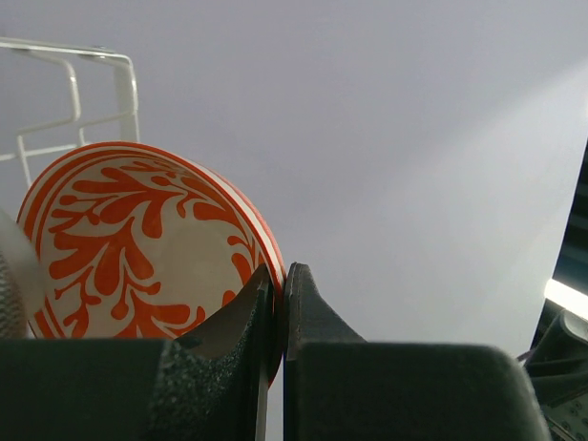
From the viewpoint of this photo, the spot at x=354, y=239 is 58 cm away.
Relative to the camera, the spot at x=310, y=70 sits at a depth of 49 cm.
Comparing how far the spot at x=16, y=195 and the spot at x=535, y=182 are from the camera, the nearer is the spot at x=16, y=195.
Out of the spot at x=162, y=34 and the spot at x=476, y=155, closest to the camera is the spot at x=162, y=34.
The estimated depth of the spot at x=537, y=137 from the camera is 62 cm.
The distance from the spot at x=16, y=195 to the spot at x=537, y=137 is 76 cm.
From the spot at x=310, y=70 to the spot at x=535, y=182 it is 45 cm.
